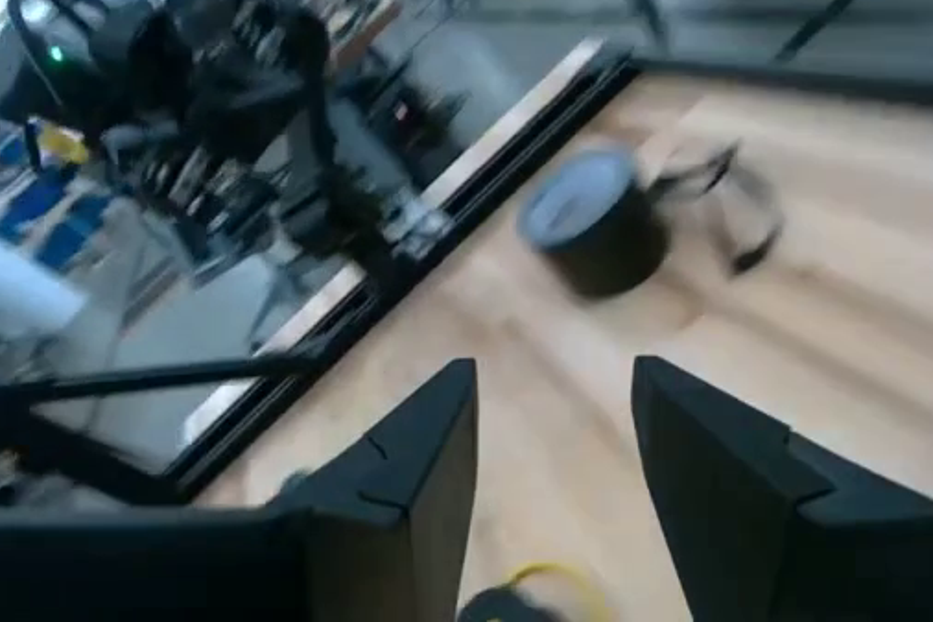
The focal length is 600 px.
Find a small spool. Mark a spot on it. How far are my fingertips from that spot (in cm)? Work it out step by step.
Where the fingertips would meet: pixel (556, 387), depth ≈ 10.9 cm
Small spool: pixel (589, 224), depth ≈ 42.9 cm
Forward = object depth − fingertip depth = 42.9 − 10.9 = 32.0 cm
Right of the fingertips ≈ 5.4 cm
Down from the fingertips ≈ -6.2 cm
Total distance = √(forward² + right² + down²) = √(32.0² + 5.4² + (-6.2)²) = 33.0 cm
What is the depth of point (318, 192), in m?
0.584
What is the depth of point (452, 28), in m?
4.325
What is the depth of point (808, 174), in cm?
43.8
